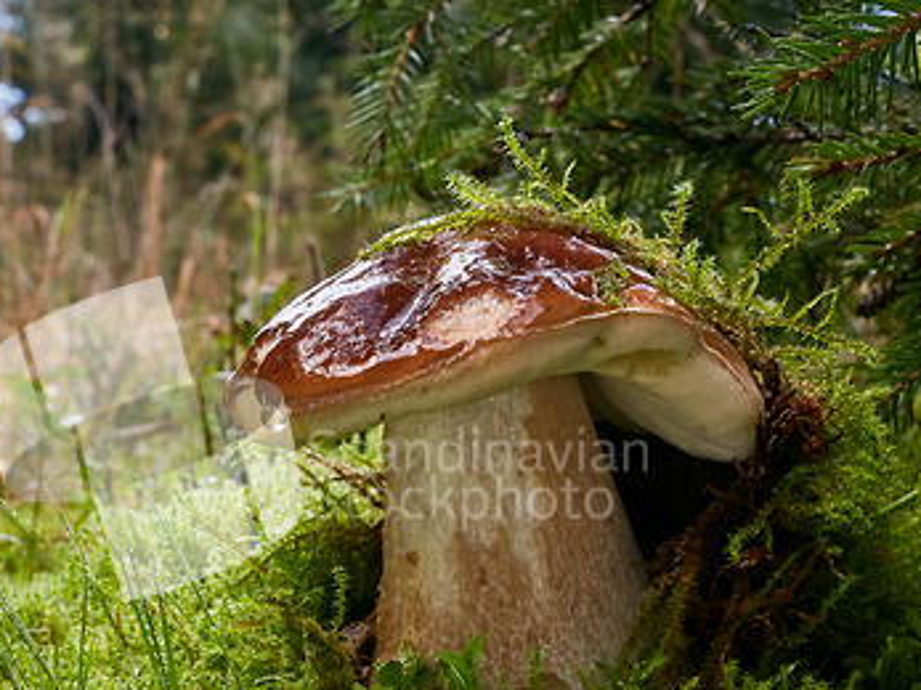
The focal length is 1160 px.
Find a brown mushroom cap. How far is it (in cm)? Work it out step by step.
Position in the image: (497, 341)
Edge pixels: (258, 335), (741, 362)
Size in pixels = sqrt((741 - 258)^2 + (362 - 335)^2) = 484 px
Real size: about 10.0 cm
Depth = focal length * real size / size in pixels = 1160 * 10.0 / 484 = 24.0 cm
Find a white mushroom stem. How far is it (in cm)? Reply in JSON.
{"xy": [510, 545], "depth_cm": 27.9}
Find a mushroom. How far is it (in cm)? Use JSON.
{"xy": [502, 433], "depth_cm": 27.8}
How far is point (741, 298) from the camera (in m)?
0.274
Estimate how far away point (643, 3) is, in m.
0.355
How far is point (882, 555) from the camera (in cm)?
28.8
